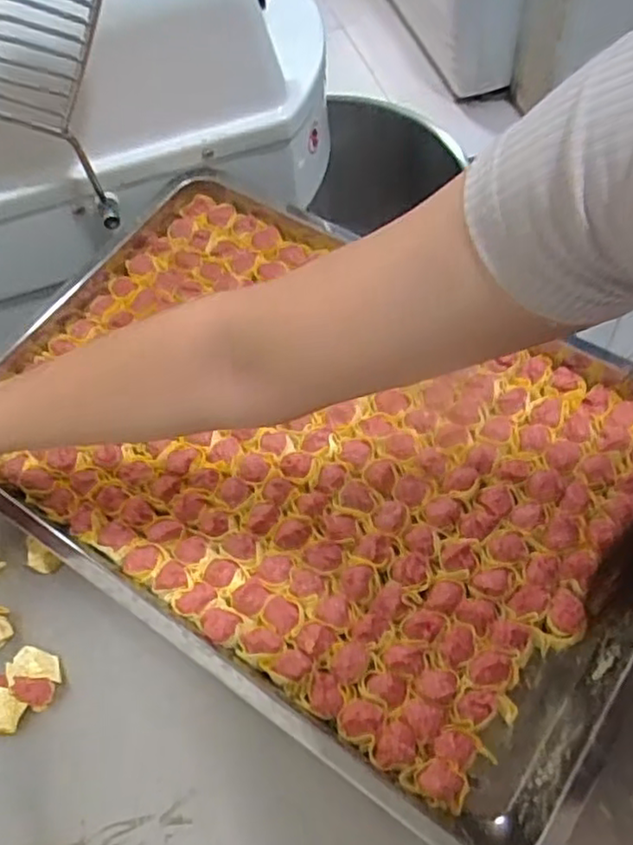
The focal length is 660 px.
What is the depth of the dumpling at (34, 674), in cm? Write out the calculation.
Edges: (34, 646), (34, 712)
True span ≈ 5.0 cm
Span in pixels = 712 - 646 = 66 px
Distance = focal length * true span / span in pixels = 660 * 5.0 / 66 = 50.0 cm
